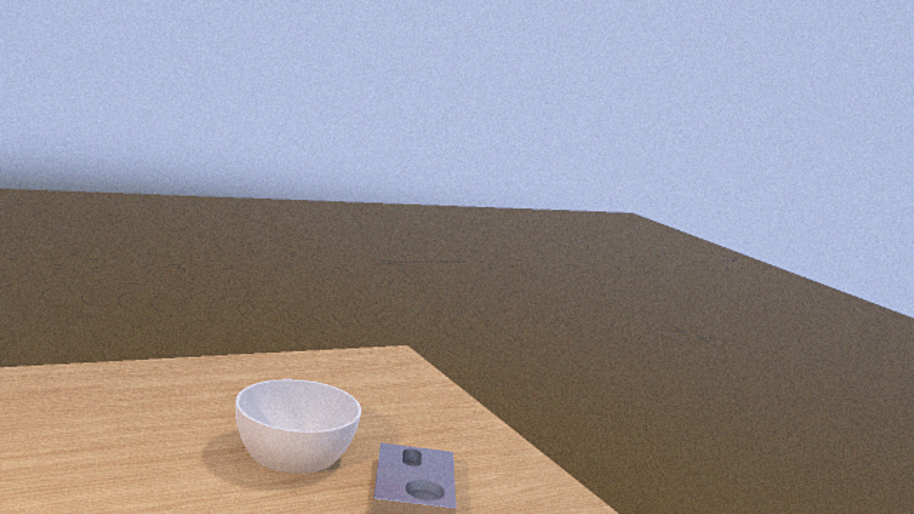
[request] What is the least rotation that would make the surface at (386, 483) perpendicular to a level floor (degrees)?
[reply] 90
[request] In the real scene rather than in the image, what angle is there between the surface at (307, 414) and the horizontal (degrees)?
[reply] 66
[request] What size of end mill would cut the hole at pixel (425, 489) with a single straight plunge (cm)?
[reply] 4.8
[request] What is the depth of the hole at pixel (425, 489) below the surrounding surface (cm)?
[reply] 1.4
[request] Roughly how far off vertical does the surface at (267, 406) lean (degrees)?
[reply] 18
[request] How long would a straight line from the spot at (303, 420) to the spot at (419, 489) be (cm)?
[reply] 21.1
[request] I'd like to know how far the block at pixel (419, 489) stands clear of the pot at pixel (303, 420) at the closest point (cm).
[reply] 3.7
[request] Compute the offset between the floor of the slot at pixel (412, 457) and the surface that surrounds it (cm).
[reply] 1.7
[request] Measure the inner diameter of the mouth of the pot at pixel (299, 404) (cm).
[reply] 15.1
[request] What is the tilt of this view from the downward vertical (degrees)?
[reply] 76
